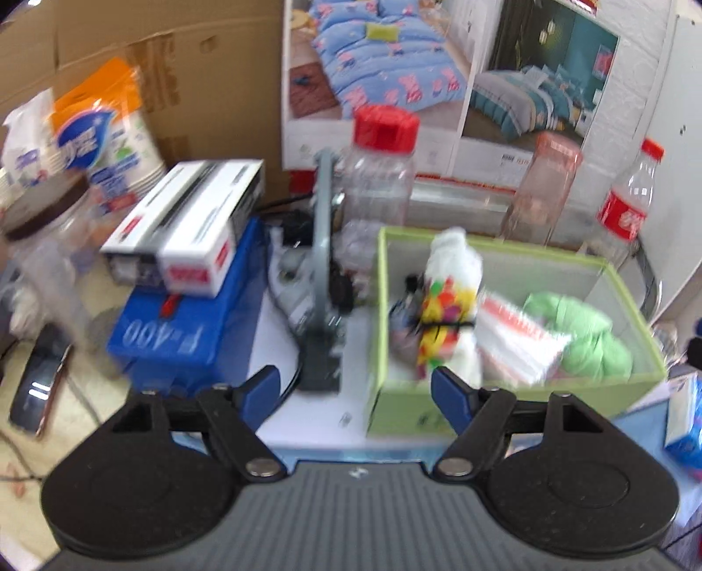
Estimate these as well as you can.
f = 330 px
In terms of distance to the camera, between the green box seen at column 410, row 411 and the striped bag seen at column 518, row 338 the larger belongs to the striped bag.
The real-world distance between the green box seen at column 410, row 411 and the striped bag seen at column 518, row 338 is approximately 0.128 metres.
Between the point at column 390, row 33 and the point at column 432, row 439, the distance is 0.380 metres.
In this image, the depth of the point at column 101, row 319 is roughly 0.262 metres.
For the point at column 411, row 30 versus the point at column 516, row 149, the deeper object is the point at column 516, row 149.
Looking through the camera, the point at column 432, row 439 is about 0.244 metres away.
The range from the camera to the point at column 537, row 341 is 0.257 metres.
